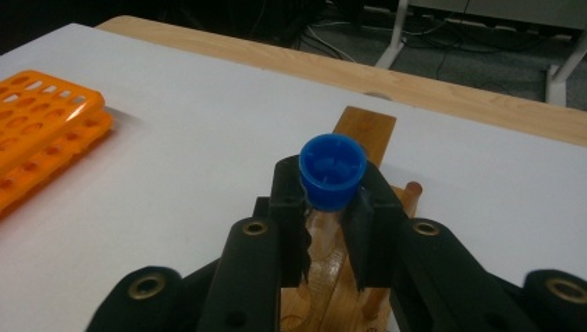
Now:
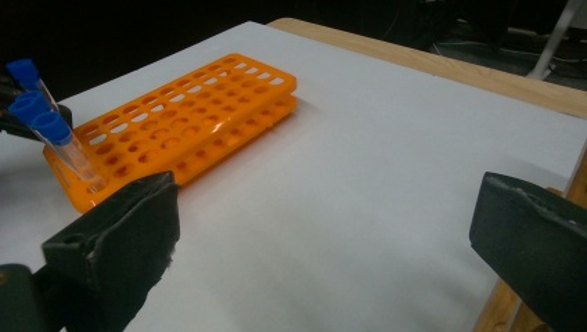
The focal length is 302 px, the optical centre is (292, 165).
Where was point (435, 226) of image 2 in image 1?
hidden
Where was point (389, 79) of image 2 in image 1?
[220, 78]
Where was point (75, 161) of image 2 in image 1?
out of view
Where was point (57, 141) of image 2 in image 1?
moved
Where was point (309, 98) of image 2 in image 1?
[134, 111]
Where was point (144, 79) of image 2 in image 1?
out of view
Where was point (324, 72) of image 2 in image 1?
[154, 78]
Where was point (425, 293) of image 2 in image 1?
hidden
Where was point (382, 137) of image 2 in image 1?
[206, 143]
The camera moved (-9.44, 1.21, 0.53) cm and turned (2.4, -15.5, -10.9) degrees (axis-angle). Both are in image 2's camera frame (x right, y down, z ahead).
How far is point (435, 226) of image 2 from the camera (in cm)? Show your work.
Same point in image 1: hidden, so can't triangulate
Depth by eye ≈ 24.0 cm
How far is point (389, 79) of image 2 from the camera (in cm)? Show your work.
Same point in image 1: (220, 78)
Lens distortion: small
Corrected for the turn = (220, 78) rotated by (-2.4, 15.5, 10.9) degrees = (319, 89)
Parallax in x = 319 − 389 = -70 px
Pixels from centre = 319 − 292 = 27 px
Depth = (focal length × move right − pixels from centre × move ahead) / parallax = (302 × (-9.44) − 27 × 0.53) / (-70) = (-2850.88 − 14.31) / (-70) = -2865.19 / (-70) = 40.9 cm
